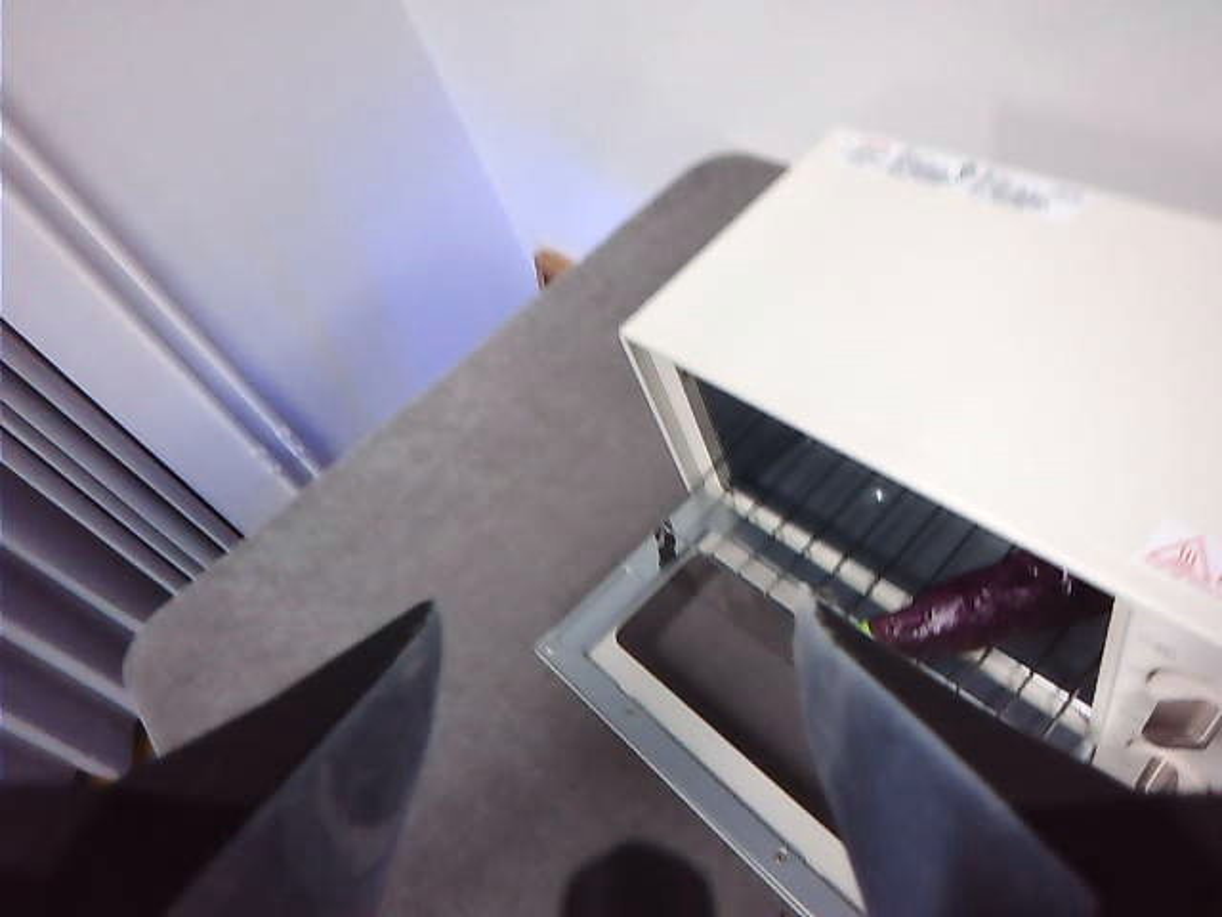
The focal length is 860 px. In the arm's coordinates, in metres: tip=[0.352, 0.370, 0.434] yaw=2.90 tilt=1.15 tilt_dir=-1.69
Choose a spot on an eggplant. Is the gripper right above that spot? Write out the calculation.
Eggplant: pixel (982, 606)
Going straight down, the gripper lands: below the image
Gap right in the image: about 0.110 m
Gap up in the image: about 0.166 m
Image right, in the arm's axes = (cos(yaw), sin(yaw)) = (cos(2.90), sin(2.90)) = (-0.971, 0.239)
Image up, in the arm's axes = (-sin(yaw), cos(yaw)) = (-0.239, -0.971)
Move = gap right * image right + gap up * image up = 0.110 * (-0.971, 0.239) + 0.166 * (-0.239, -0.971) = (-0.146, -0.135) m
Goal = tip + move = (0.352, 0.370) + (-0.146, -0.135) = (0.206, 0.235) m
Length of the move = sqrt((-0.146)^2 + (-0.135)^2) = 0.199 m
Lined up (within 0.02 m)? 0.199 >= 0.02, so no
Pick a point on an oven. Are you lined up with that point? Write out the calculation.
Oven: pixel (940, 362)
Going straight down, the gripper lands: below the image
Gap right in the image: about 0.108 m
Gap up in the image: about 0.244 m
Image right, in the arm's axes = (cos(yaw), sin(yaw)) = (cos(2.90), sin(2.90)) = (-0.971, 0.239)
Image up, in the arm's axes = (-sin(yaw), cos(yaw)) = (-0.239, -0.971)
Move = gap right * image right + gap up * image up = 0.108 * (-0.971, 0.239) + 0.244 * (-0.239, -0.971) = (-0.163, -0.211) m
Goal = tip + move = (0.352, 0.370) + (-0.163, -0.211) = (0.189, 0.159) m
Length of the move = sqrt((-0.163)^2 + (-0.211)^2) = 0.267 m
Lined up (within 0.02 m)? 0.267 >= 0.02, so no
